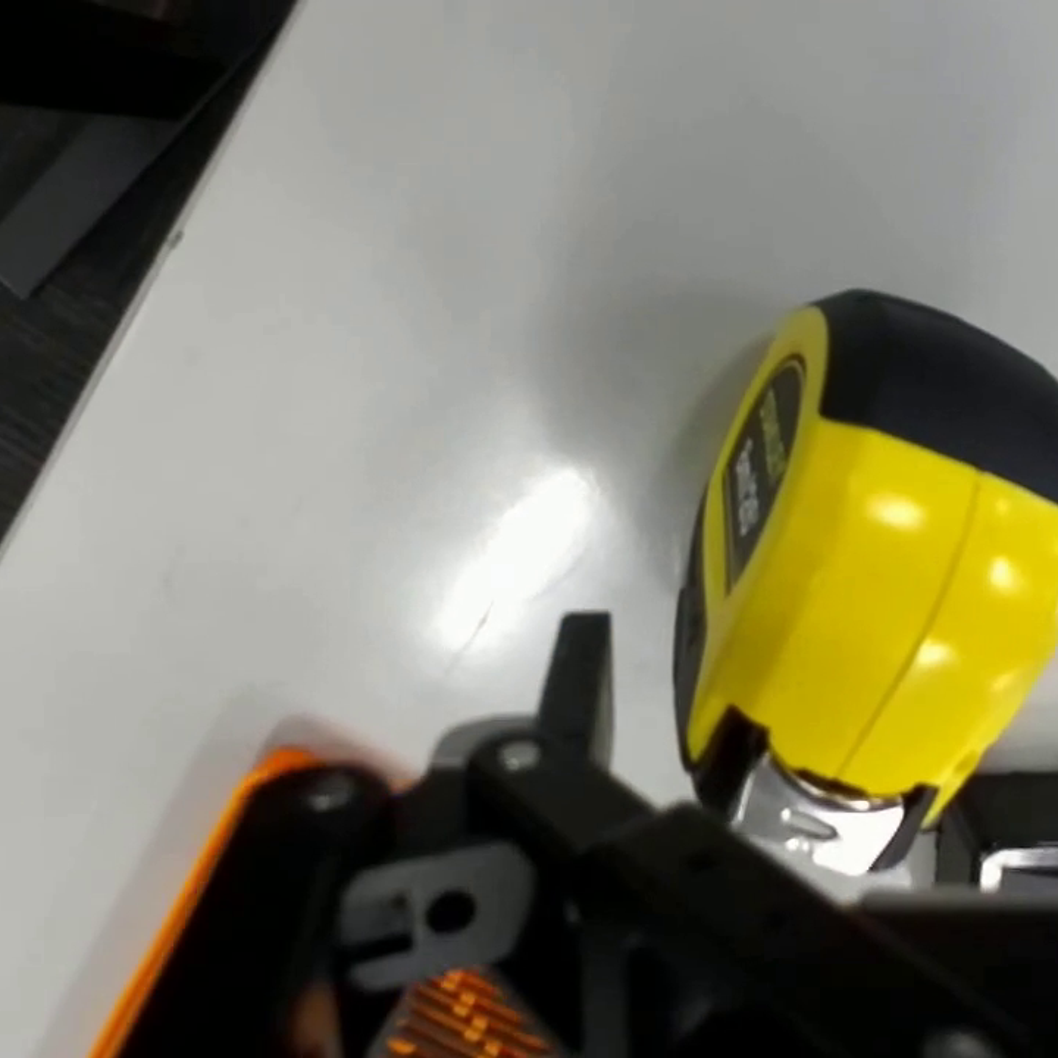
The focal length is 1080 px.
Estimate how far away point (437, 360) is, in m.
0.21
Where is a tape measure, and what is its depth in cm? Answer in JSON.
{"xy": [901, 573], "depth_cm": 14.4}
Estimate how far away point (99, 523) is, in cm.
22.5
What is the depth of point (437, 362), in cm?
21.4
